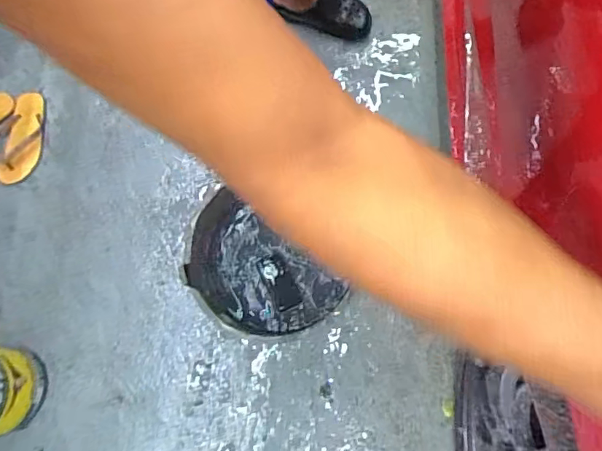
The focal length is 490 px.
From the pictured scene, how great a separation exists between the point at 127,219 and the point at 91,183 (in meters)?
0.14

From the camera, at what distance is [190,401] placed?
1098 millimetres

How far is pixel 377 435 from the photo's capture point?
106.3 centimetres

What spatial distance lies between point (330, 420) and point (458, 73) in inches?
29.75

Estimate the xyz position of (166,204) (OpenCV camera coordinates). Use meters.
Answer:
(-0.309, -0.057, 1.198)

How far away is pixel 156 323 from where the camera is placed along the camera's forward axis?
1.15m

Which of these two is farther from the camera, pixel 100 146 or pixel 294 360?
pixel 100 146

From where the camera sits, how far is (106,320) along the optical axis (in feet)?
3.82

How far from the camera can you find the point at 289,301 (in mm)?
925

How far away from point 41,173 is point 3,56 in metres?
0.36

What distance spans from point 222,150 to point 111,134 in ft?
3.71

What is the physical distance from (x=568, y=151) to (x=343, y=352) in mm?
668

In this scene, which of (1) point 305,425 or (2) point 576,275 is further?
(1) point 305,425

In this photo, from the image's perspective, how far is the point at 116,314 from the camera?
3.827 feet

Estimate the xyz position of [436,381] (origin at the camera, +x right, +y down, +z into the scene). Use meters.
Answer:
(0.291, 0.323, 1.068)

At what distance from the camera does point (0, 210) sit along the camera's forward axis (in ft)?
4.21

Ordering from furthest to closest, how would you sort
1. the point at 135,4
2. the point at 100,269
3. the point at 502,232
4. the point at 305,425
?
the point at 100,269
the point at 305,425
the point at 502,232
the point at 135,4

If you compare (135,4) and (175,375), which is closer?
(135,4)

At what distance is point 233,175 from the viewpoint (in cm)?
22.8

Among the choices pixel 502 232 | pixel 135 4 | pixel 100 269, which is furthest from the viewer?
pixel 100 269

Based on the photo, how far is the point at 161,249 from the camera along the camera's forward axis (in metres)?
1.17

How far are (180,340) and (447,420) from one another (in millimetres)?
581

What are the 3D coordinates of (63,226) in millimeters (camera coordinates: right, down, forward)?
(-558, -8, 1249)
